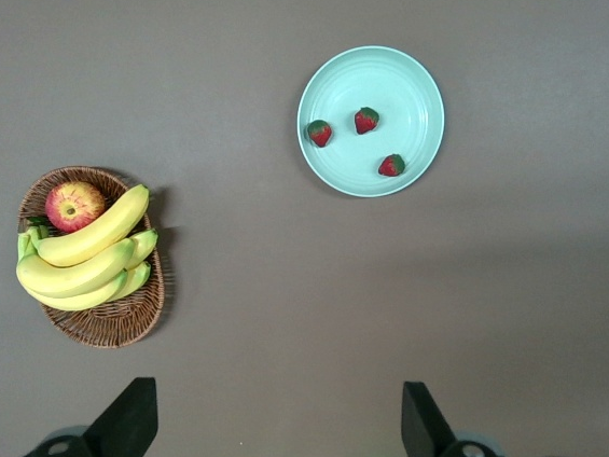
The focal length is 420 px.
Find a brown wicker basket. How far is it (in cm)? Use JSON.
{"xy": [110, 326], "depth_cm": 65.6}
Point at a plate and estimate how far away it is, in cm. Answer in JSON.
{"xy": [381, 78], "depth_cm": 57.0}
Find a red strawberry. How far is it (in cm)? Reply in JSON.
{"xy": [365, 118], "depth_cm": 55.4}
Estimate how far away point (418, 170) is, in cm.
58.1
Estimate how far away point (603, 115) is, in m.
0.572
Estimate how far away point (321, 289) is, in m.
0.639
